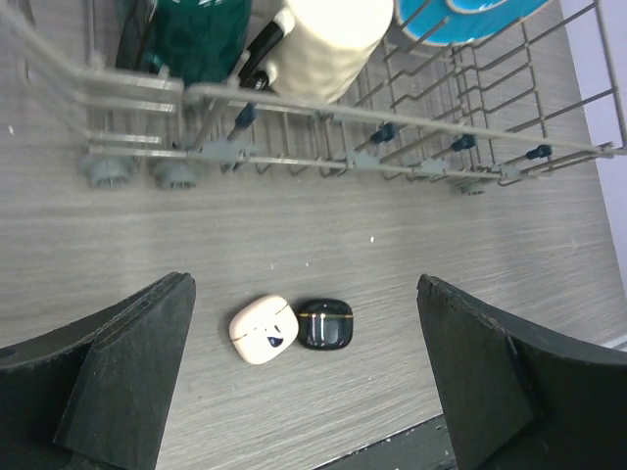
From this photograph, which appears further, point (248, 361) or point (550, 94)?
point (550, 94)

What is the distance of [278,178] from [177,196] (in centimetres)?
9.0

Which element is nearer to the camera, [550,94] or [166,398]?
[166,398]

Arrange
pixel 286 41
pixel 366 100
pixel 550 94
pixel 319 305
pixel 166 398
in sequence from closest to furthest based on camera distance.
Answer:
pixel 166 398, pixel 286 41, pixel 319 305, pixel 366 100, pixel 550 94

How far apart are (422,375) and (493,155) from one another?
292 millimetres

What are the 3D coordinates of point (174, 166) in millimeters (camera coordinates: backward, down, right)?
(-270, -49, -98)

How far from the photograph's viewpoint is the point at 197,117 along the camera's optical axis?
1.010 ft

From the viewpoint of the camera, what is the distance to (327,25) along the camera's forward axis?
24.4cm

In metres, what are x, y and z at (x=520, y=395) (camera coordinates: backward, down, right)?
(-0.077, 0.032, 0.042)

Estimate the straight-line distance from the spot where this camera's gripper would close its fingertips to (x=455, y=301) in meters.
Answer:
0.058

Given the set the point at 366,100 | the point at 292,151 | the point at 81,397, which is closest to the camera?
the point at 81,397

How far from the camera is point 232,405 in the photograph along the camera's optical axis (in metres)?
0.296

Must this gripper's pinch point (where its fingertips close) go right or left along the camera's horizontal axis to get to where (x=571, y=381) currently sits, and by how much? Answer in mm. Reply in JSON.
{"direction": "right", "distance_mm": 45}

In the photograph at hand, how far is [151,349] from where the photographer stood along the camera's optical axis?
11.0 centimetres

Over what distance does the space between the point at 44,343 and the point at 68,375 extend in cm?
1.5

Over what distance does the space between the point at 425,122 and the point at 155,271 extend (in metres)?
0.213

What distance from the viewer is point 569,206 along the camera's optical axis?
0.578 meters

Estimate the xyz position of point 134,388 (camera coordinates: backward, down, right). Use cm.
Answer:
(-10.0, 4.0, -4.7)

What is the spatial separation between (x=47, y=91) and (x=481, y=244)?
0.451 meters

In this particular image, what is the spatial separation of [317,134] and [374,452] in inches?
11.83

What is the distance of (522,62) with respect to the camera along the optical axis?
1.874ft

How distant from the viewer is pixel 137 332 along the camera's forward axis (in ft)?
0.333

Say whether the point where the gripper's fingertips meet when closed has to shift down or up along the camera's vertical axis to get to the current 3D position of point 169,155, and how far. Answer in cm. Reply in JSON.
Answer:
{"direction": "up", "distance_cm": 7.0}

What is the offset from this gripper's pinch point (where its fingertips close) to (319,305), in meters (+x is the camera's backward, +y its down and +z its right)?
(-0.174, 0.039, 0.008)

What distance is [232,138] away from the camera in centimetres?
23.7

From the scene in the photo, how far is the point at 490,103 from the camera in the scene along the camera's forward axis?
51.8 centimetres

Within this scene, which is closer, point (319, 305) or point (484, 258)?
point (319, 305)
